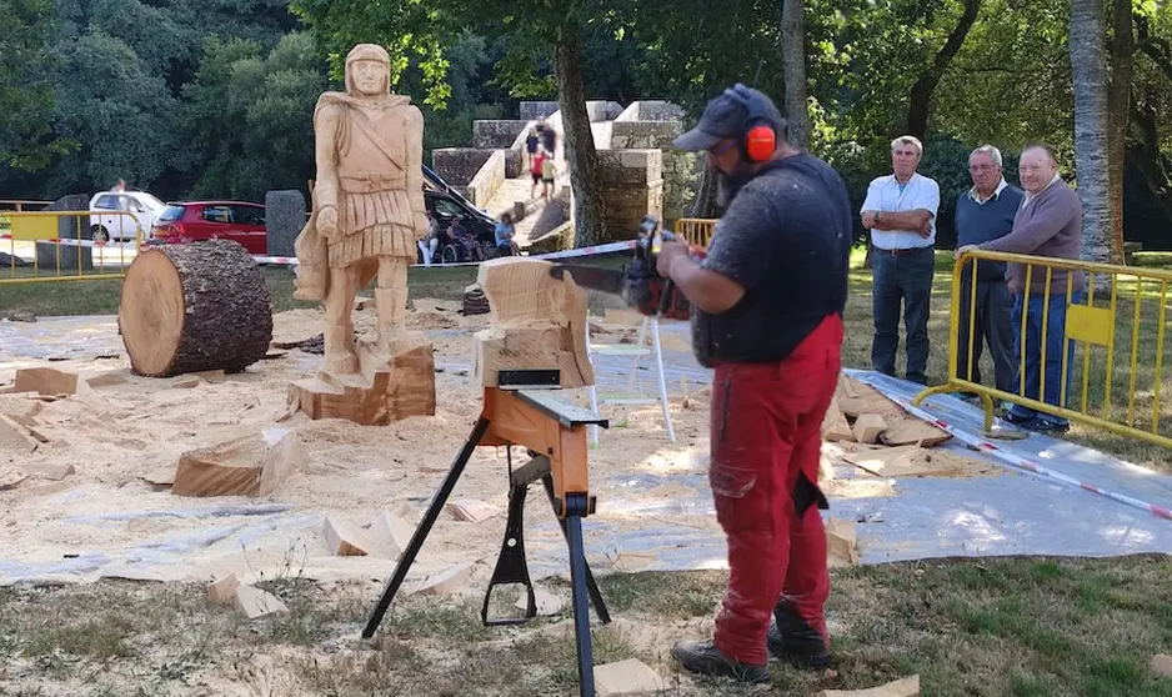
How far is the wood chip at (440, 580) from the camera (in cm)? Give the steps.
Edges: (414, 592), (474, 565)
Real size: about 24.5 cm
Size in the image = sqrt((474 - 414)^2 + (592 - 565)^2) = 66 px
Focal length: about 1240 px
Distance = focal length * real size / size in the image = 1240 * 24.5 / 66 = 460.3 cm
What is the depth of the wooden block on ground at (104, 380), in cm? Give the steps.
Edges: (85, 381), (129, 374)
Real size: about 32.1 cm
Size in the image = sqrt((129 - 85)^2 + (381 - 374)^2) = 45 px
Distance = focal length * real size / size in the image = 1240 * 32.1 / 45 = 884.5 cm
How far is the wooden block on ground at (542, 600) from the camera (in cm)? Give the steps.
Edges: (518, 598), (562, 610)
Real size: about 16.3 cm
Size in the image = sqrt((562 - 518)^2 + (610 - 598)^2) = 46 px
Distance = focal length * real size / size in the image = 1240 * 16.3 / 46 = 439.4 cm
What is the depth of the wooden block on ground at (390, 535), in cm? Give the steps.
Edges: (411, 524), (384, 557)
Real size: about 17.6 cm
Size in the image = sqrt((411 - 384)^2 + (557 - 524)^2) = 43 px
Distance = focal length * real size / size in the image = 1240 * 17.6 / 43 = 507.5 cm
